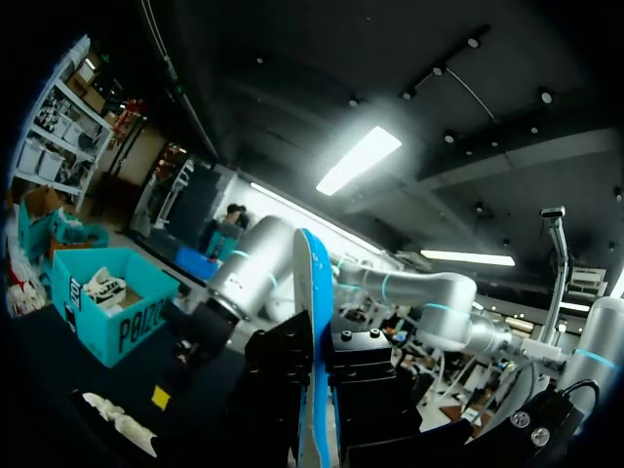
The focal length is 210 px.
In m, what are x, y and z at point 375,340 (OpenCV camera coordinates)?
(0.024, 0.042, 0.076)

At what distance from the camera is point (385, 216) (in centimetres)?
400.9

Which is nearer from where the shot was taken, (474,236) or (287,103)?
(287,103)

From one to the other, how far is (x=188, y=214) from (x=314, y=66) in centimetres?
218.7

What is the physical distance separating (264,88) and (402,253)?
4.336m

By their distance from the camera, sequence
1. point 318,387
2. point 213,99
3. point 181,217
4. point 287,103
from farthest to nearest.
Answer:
point 213,99
point 287,103
point 181,217
point 318,387

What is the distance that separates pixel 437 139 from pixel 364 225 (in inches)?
111.01

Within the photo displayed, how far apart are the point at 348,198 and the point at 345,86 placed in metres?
2.417

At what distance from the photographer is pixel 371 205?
11.767 feet

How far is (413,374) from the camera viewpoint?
5.146 ft

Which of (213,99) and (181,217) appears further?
(213,99)

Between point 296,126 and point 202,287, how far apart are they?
2.595 m

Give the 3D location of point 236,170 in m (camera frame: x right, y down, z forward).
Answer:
(-1.830, -1.562, 4.219)

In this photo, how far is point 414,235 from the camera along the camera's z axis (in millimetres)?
4090

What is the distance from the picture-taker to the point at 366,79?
1.594m

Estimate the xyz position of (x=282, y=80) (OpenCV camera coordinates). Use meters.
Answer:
(-0.447, -2.013, 2.013)

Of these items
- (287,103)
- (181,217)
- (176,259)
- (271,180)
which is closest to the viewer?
(176,259)

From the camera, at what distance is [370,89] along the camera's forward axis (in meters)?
1.698

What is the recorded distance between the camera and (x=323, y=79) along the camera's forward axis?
5.940ft

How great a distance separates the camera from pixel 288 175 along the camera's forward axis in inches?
171.59

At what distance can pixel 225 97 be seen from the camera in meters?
2.652

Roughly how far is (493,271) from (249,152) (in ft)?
20.034

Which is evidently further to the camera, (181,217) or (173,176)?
(173,176)
